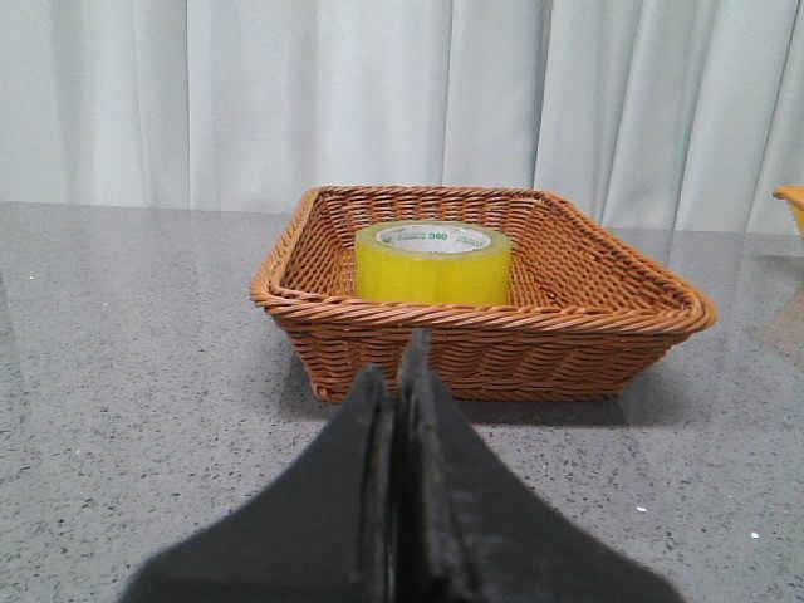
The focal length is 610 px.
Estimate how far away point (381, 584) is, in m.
0.065
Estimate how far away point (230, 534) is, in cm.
6.4
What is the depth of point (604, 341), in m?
0.302
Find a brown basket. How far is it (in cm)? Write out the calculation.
Position in the image: (596, 313)
Edges: (250, 293), (699, 293)
Apparent span = 699 - 250 = 449 px
Real span: about 23.7 cm
Distance = focal length * real span / apparent span = 610 * 23.7 / 449 = 32.2 cm
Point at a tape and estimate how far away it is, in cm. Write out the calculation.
Position in the image: (408, 260)
Edges: (356, 260), (509, 263)
Apparent span = sqrt((509 - 356)^2 + (263 - 260)^2) = 153 px
Real span: about 10.4 cm
Distance = focal length * real span / apparent span = 610 * 10.4 / 153 = 41.5 cm
